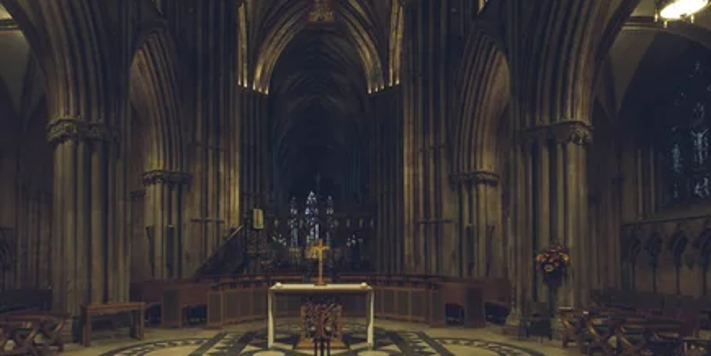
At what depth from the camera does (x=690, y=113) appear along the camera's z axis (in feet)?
77.0

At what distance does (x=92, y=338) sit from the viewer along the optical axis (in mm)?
16746

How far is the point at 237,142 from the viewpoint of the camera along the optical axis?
31587 mm

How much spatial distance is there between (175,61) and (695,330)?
60.2ft

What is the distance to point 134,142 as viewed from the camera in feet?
96.3

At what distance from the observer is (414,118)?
29889mm

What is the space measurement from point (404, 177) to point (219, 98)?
764 cm

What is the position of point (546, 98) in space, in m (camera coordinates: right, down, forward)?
(4.36, -1.81, 18.09)

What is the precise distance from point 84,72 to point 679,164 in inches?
688

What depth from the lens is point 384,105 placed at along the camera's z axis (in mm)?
41704

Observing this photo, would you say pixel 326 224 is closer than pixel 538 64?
No

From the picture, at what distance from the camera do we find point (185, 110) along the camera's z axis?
27.7m

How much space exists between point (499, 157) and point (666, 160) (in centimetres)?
548

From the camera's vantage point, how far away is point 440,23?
28875 mm

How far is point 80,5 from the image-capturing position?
1665cm

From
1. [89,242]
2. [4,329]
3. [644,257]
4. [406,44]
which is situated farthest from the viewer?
[406,44]

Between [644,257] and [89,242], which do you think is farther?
[644,257]

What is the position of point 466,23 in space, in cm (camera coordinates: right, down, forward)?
(389, -541, 2757)

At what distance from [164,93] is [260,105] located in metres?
17.4

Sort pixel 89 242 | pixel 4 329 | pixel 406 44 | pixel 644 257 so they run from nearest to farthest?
pixel 4 329
pixel 89 242
pixel 644 257
pixel 406 44

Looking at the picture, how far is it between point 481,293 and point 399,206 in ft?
37.9

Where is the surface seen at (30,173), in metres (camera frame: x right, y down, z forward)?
(-11.13, -0.14, 26.41)
